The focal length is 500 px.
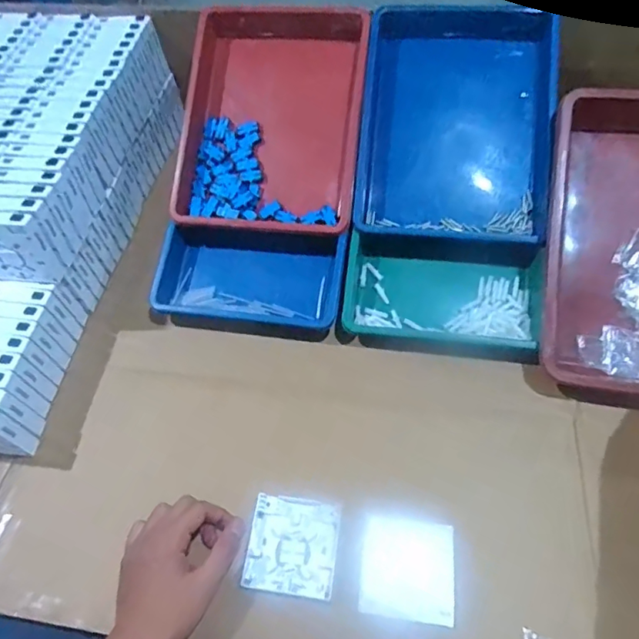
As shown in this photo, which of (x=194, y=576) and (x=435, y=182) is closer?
(x=194, y=576)

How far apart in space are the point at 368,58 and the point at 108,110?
345 mm

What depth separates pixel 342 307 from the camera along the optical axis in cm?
62.0

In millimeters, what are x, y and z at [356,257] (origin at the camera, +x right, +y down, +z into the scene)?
(46, -78, 633)

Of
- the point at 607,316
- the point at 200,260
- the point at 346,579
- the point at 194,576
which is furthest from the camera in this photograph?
the point at 200,260

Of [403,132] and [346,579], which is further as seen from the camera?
[403,132]

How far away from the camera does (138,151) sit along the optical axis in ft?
2.436

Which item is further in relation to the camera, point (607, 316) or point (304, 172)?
point (304, 172)

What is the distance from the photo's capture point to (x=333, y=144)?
2.198ft

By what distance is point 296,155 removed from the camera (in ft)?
2.234

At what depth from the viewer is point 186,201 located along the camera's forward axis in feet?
2.225

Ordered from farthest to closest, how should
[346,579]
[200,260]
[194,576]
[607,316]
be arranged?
[200,260] > [607,316] > [346,579] > [194,576]

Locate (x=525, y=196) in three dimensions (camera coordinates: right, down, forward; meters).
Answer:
(0.263, -0.157, 0.643)

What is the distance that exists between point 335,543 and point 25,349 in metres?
0.396

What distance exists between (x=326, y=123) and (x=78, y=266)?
1.231 feet

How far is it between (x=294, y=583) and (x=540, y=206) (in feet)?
1.678

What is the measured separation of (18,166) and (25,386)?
256 mm

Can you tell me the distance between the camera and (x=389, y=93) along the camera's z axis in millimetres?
659

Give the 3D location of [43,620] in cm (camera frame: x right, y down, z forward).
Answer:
(-27.0, 29.5, 48.8)

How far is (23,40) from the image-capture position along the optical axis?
712 millimetres

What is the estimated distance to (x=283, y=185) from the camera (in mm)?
677

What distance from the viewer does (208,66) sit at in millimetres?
701

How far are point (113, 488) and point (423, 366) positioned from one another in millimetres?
382
